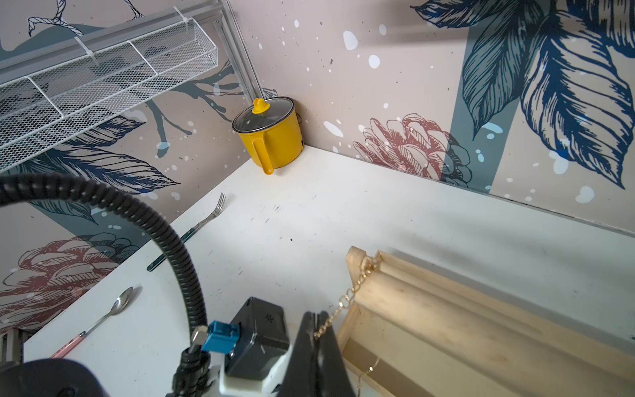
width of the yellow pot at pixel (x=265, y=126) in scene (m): 0.150
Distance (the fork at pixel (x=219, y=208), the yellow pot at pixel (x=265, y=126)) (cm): 22.3
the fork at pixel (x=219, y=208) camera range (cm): 55.7
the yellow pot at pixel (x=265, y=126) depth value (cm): 53.0
